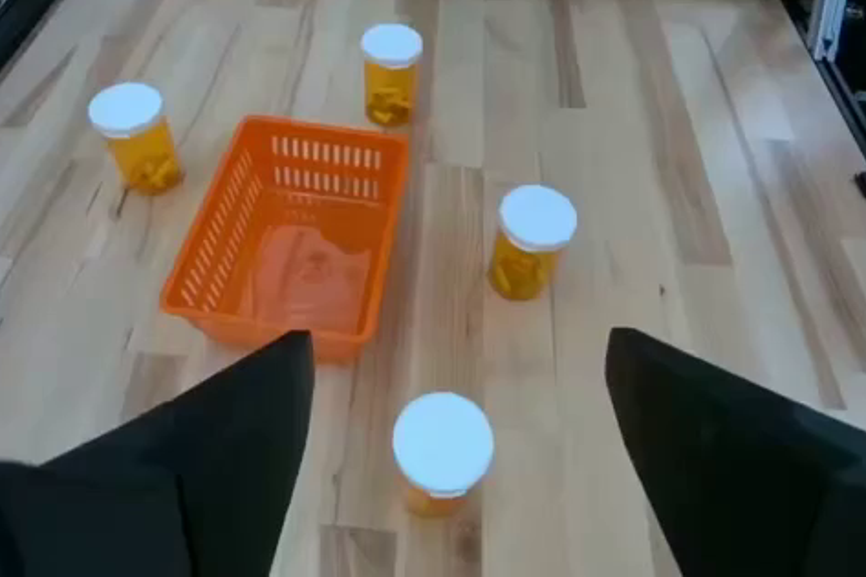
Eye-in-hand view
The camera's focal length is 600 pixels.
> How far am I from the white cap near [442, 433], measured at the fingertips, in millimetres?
169 millimetres
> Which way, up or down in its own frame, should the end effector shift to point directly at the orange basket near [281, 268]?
Down
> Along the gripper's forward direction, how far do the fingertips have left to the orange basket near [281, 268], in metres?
0.265 metres
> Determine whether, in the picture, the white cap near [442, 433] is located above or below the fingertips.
Below
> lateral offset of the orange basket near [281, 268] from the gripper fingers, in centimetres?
Left by 9.7 centimetres
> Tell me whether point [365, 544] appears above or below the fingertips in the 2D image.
Below
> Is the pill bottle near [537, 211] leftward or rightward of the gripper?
Right
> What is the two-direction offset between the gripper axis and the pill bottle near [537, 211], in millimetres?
Right by 62 millimetres, then down by 40 millimetres
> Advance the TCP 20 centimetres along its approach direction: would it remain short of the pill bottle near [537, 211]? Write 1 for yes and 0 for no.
1
